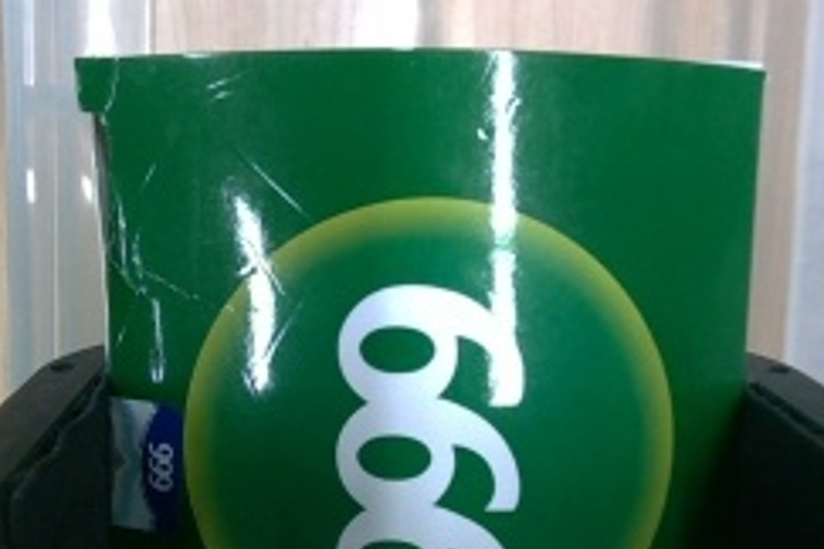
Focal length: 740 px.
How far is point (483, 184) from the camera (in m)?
0.07
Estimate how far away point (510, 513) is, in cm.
7.6
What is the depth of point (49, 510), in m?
0.07
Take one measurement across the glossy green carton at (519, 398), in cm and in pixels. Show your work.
Real size ≈ 6.7 cm
Edges: (127, 398), (734, 398)
Size in the image = 734 − 127 = 607 px
